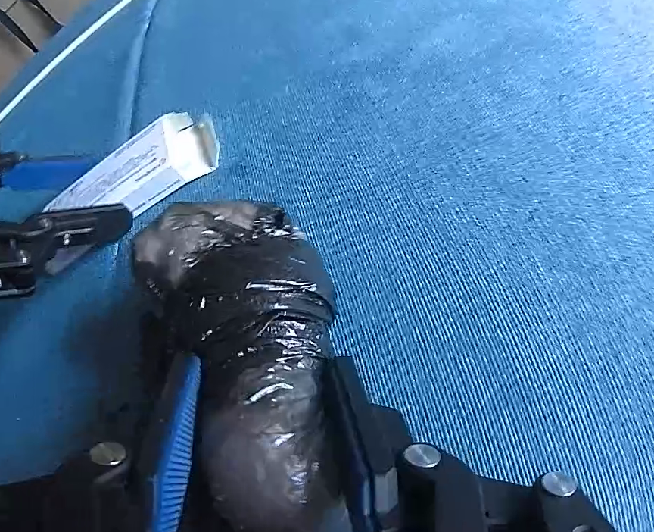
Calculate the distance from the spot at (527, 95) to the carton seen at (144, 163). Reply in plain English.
Just about 7.3 in.
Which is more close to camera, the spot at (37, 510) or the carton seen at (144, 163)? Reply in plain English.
The spot at (37, 510).
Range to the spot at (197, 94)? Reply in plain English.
Roughly 10.5 in from the viewpoint.
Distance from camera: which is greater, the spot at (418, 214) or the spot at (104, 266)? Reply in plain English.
It would be the spot at (104, 266).
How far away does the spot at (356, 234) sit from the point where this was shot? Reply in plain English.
It's about 6.8 in away.
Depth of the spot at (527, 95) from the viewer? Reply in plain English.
Roughly 6.8 in from the viewpoint.
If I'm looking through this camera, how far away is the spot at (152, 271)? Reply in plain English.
It's roughly 5.6 in from the lens.
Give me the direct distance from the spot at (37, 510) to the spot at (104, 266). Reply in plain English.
~6.9 in
